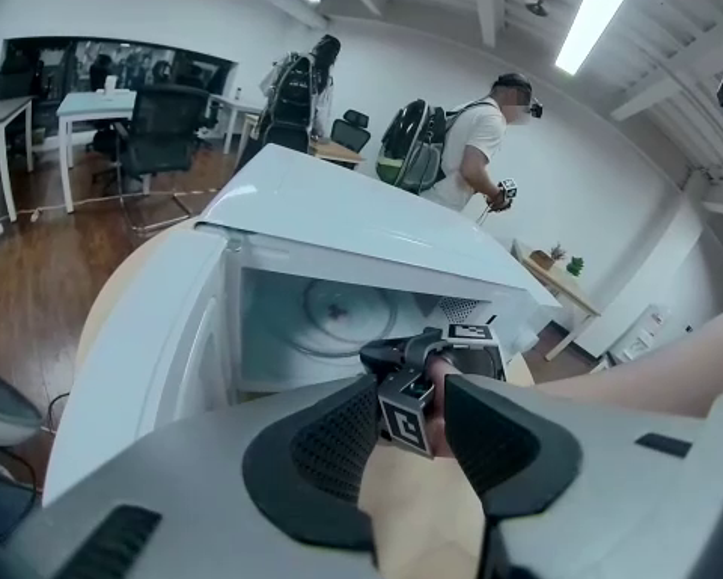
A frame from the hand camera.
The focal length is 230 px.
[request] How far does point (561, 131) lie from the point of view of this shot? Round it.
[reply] 154 cm
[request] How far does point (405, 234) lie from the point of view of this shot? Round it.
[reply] 24 cm
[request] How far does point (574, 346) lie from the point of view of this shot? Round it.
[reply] 220 cm
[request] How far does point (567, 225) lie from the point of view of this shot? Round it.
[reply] 192 cm
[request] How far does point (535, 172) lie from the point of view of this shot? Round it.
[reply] 189 cm
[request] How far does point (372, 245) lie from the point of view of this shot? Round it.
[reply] 19 cm
